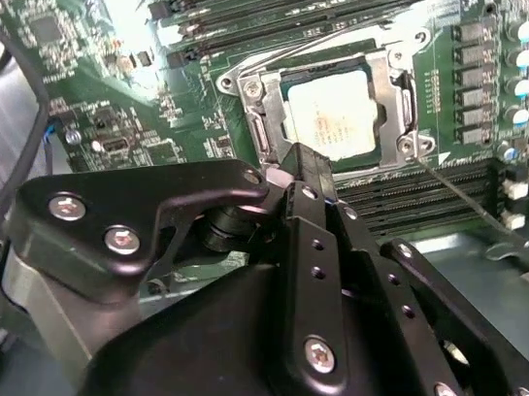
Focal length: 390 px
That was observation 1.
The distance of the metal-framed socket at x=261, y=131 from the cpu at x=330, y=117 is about 3.6 cm.
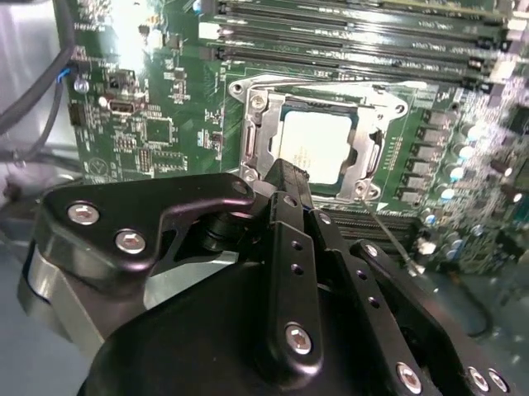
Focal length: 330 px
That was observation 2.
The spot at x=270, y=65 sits 17.9 cm from the camera.
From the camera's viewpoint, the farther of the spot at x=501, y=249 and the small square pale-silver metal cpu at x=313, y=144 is the spot at x=501, y=249.
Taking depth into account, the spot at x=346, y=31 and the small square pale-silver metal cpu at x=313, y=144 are 6.3 cm apart.
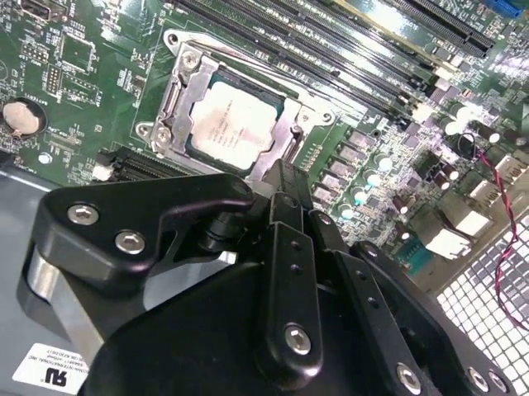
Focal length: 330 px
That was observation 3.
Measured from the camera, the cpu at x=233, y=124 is 18.8 cm away.
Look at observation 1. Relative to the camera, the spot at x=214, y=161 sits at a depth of 11.4 cm.
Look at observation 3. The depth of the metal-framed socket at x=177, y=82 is 17.9 cm.
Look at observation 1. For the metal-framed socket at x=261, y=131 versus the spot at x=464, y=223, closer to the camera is the metal-framed socket at x=261, y=131.
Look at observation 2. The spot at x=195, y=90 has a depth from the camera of 18.7 cm.
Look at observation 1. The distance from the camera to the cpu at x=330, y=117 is 18.9 cm.
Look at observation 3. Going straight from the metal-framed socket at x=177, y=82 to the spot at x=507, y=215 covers 20.5 cm.
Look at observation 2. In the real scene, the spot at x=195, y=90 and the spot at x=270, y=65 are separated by 4.5 cm, point to point.
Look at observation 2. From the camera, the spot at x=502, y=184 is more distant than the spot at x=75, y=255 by 14.9 cm.
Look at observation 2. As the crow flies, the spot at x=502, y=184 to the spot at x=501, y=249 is 5.4 cm.
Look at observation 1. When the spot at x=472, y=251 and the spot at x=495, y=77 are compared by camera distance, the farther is the spot at x=472, y=251.
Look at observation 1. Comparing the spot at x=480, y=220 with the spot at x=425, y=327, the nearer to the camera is the spot at x=425, y=327.
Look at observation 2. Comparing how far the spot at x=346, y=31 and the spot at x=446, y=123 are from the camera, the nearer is the spot at x=346, y=31.
